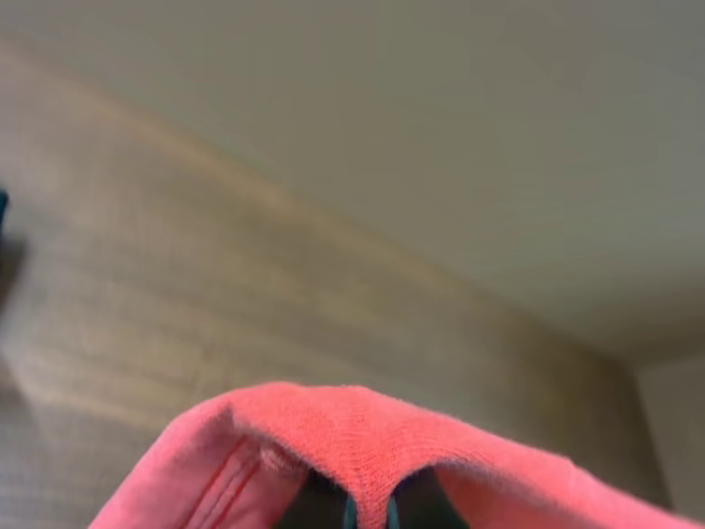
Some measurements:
- Work out how far the spot at pixel column 539, row 379 is from the camera's viewpoint. (Unit: mm) Tell me briefly.
- Estimated at 830 mm.
- Is the spot at pixel column 388, row 137 nearer to the camera than the spot at pixel column 598, row 41, or the other way round? Answer in a sentence.
- Pretty sure it's the spot at pixel column 598, row 41.
- Taking the spot at pixel column 78, row 509 as the closer one, how much farther is the spot at pixel column 149, row 297 in mm? Answer in a sentence.
- The spot at pixel column 149, row 297 sits 122 mm further back.
- Give the 3D distance separating the spot at pixel column 366, row 137 and the spot at pixel column 388, row 137. (Unit: mm) Tell me briefly.
- Approximately 29 mm.
- Need to know how much deeper the spot at pixel column 366, row 137 is than the spot at pixel column 378, row 30. (Unit: mm) Tell me briefly.
- Estimated 119 mm.
- Determine the distance from the spot at pixel column 149, row 297 to the spot at pixel column 539, row 379. (Unit: mm) Tell me briefly.
- Just about 654 mm.
